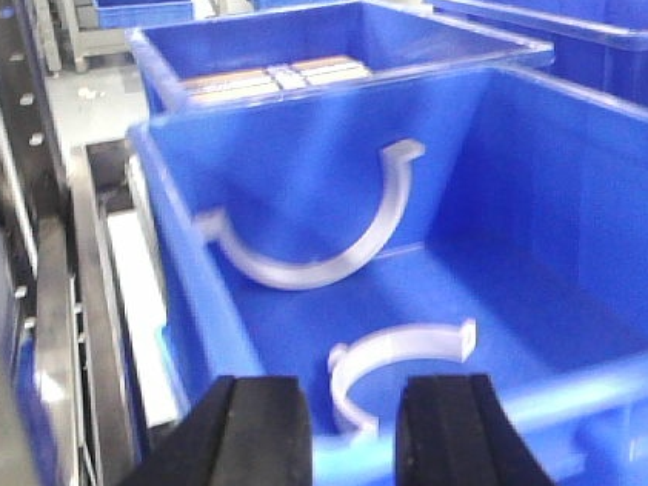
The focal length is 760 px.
Farther one, the spot at (x=416, y=156) or the blue bin at (x=605, y=225)? Format: JSON
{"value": "spot at (x=416, y=156)"}
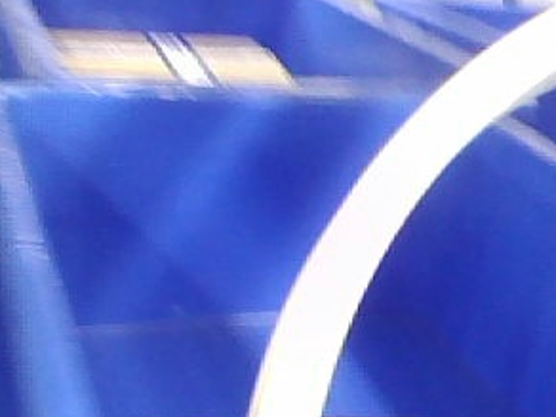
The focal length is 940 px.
Farther one, the white PVC pipe at (x=429, y=162) or the blue bin at (x=200, y=240)? Format: JSON
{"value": "blue bin"}
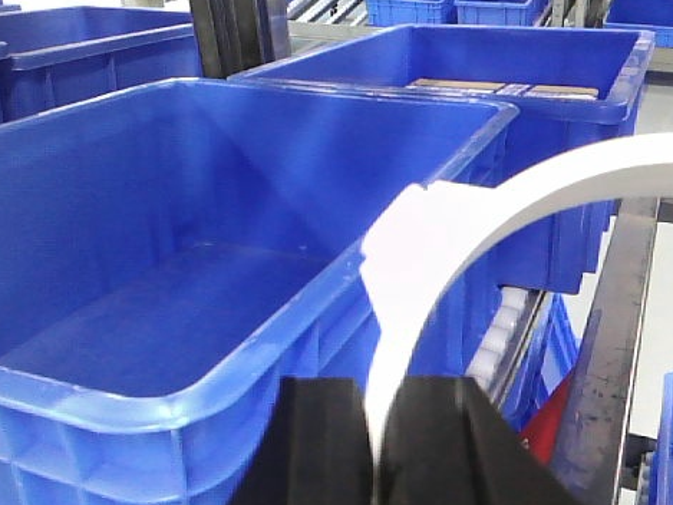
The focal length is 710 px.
Farther one, the spot at (x=105, y=124) or the blue bin at (x=92, y=396)? Format: JSON
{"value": "spot at (x=105, y=124)"}
